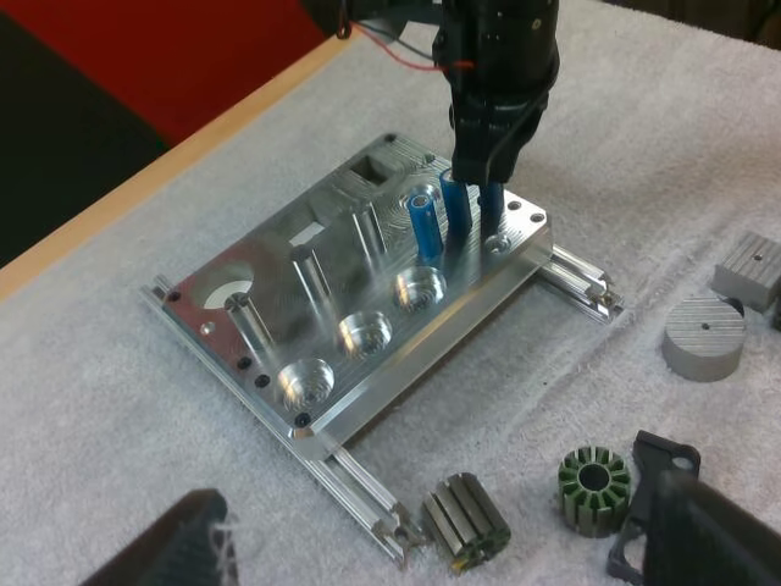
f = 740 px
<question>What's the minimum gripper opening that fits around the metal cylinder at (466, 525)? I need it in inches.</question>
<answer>1.5 inches</answer>
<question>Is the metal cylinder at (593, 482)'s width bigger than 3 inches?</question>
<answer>No</answer>
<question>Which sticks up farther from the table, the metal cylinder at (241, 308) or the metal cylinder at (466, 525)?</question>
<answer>The metal cylinder at (241, 308)</answer>
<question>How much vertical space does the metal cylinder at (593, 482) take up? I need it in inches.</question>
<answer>1.5 inches</answer>
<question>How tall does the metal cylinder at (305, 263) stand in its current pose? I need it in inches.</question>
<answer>3.9 inches</answer>
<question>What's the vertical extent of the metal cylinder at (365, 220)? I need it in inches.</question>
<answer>3.8 inches</answer>
